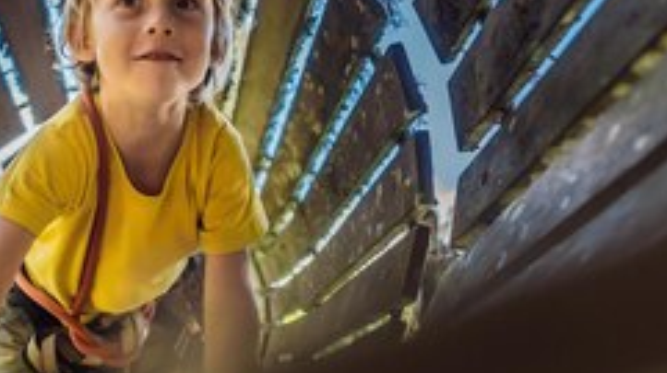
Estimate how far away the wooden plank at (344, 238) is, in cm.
205.9
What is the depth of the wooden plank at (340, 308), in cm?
189.8
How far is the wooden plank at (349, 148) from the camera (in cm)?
198.5
